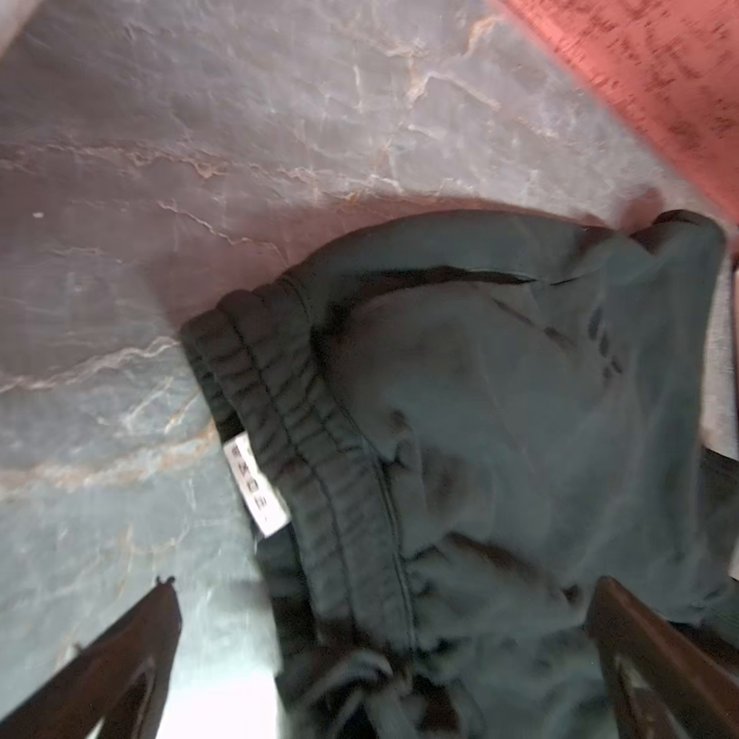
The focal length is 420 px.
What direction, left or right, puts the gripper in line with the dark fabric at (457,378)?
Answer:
Easy: right.
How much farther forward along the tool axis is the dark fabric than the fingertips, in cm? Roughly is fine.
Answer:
11 cm in the pointing direction.
